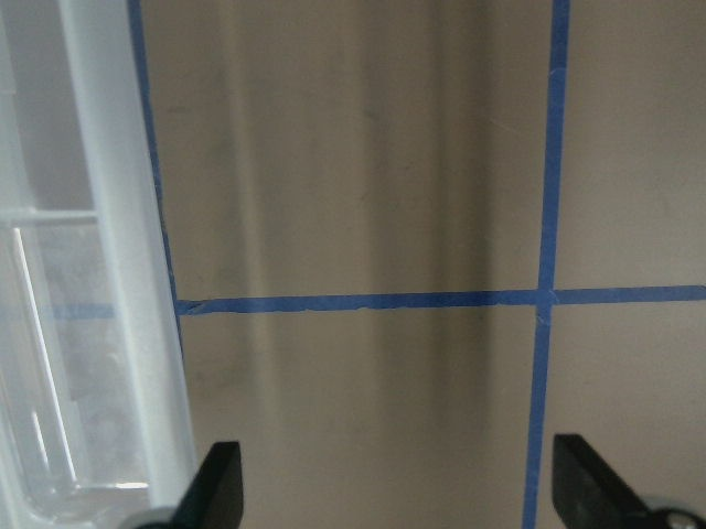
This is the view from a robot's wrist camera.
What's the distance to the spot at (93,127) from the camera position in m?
0.295 metres

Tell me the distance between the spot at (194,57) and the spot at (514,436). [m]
0.314 metres

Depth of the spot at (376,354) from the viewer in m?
0.334 metres

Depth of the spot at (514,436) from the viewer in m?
0.351 metres

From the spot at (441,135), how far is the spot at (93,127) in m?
0.202 metres

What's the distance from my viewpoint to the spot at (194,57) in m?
0.287 metres

